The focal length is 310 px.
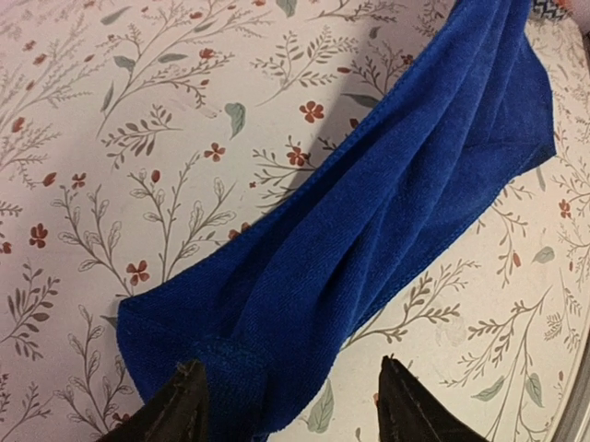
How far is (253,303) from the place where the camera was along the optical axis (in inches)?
5.48

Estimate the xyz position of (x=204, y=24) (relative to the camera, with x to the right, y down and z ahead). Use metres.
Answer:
(-0.072, -0.157, 0.217)

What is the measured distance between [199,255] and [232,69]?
13.2 centimetres

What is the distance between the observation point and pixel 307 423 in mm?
141

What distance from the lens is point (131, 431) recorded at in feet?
0.17

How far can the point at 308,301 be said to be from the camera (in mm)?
139

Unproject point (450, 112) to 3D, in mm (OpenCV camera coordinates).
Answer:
(92, -60, 160)

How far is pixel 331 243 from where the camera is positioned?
145 millimetres

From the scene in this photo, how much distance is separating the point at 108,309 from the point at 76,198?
0.242 ft

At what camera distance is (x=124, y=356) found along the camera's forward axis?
13.3 centimetres

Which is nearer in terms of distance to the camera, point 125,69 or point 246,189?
point 246,189

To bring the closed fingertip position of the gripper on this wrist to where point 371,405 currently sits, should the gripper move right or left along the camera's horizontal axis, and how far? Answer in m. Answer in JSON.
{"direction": "right", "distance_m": 0.043}

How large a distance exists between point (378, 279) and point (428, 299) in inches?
1.73

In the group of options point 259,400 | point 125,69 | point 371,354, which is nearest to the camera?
point 259,400

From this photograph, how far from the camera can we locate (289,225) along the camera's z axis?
0.17 metres

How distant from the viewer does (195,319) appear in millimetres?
148

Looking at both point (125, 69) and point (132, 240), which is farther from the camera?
point (125, 69)

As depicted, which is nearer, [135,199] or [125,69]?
[135,199]

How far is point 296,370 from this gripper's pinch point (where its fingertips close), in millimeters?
42

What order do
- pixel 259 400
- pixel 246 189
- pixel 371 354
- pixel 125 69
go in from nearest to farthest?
pixel 259 400, pixel 371 354, pixel 246 189, pixel 125 69

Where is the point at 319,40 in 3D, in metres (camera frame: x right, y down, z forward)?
(0.021, -0.139, 0.220)

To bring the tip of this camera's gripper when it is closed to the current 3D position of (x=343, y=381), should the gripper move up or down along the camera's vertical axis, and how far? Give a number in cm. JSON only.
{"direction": "down", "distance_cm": 3.6}

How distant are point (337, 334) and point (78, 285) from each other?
14.6cm

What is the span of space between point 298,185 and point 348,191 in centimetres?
3.7

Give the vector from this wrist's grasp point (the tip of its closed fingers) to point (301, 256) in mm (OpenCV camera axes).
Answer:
(4, -33, 51)

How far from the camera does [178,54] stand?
0.20 m

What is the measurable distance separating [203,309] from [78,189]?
0.11 meters
